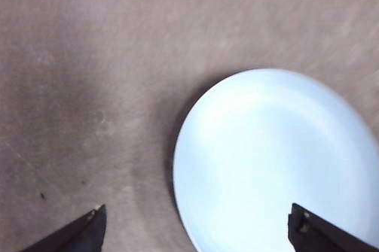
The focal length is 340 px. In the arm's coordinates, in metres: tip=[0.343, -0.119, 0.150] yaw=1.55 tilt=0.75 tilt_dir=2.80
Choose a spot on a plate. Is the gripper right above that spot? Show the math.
Plate: at (283, 184)
Where the gripper would land: (147, 242)
Gap right in the picture ≈ 0.117 m
Gap up in the picture ≈ 0.050 m
Picture right, in the arm's axes = (cos(yaw), sin(yaw)) = (cos(1.55), sin(1.55)) = (0.021, 1.000)
Picture up, in the arm's axes = (-sin(yaw), cos(yaw)) = (-1.000, 0.021)
Move = gap right × picture right + gap up × picture up = 0.117 × (0.021, 1.000) + 0.050 × (-1.000, 0.021) = (-0.048, 0.118) m
New position = tip + move = (0.343, -0.119) + (-0.048, 0.118) = (0.295, -0.001) m
Length of the move = √((-0.048)² + 0.118²) = 0.127 m
Lined up (within 0.02 m)? 0.127 ≥ 0.02, so no
